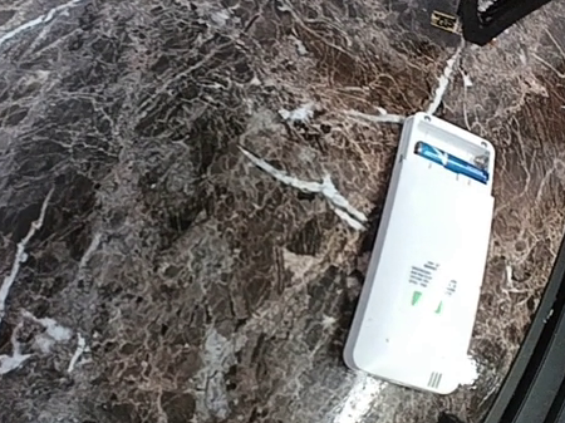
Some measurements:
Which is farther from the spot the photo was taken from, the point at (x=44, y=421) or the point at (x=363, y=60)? The point at (x=363, y=60) is further.
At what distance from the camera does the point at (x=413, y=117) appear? About 21.8 cm from the camera.
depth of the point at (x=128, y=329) Roughly 17.7 cm from the viewpoint.
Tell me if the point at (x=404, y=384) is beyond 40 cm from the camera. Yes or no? no
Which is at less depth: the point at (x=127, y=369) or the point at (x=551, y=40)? That would be the point at (x=127, y=369).
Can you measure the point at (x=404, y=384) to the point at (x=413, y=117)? Approximately 13.4 cm.
